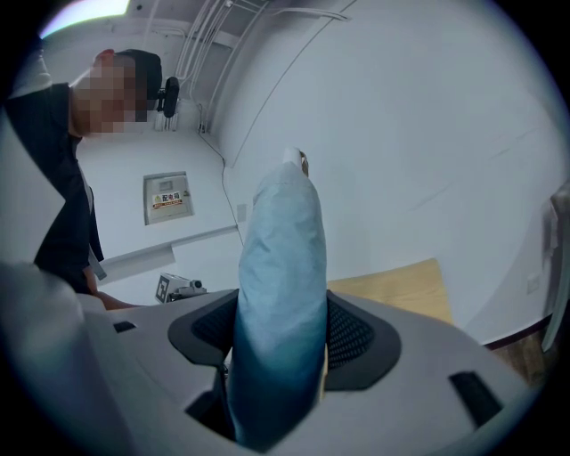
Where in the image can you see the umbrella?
(280,293)

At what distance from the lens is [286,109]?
0.741 m

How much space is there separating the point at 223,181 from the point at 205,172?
0.753 feet

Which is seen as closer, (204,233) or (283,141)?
(283,141)

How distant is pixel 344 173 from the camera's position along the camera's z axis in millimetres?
611

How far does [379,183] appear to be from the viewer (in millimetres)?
506

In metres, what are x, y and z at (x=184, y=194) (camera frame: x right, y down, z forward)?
(-0.999, -0.303, 1.136)

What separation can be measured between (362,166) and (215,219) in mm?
1228

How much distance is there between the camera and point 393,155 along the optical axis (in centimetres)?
43.5

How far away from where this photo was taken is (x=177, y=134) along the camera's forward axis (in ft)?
4.091

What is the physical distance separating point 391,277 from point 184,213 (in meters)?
1.560

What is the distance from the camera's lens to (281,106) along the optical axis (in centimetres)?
75.7

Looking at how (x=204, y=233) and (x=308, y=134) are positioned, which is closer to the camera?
(x=308, y=134)

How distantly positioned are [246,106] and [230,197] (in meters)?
0.913

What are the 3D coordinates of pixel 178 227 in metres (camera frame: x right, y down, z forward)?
(-0.918, 0.021, 0.977)

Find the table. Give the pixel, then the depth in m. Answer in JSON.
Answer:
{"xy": [402, 289], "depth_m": 0.358}

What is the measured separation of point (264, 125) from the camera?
2.969ft

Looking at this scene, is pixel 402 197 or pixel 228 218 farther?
pixel 228 218

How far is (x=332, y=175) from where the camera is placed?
0.658 meters
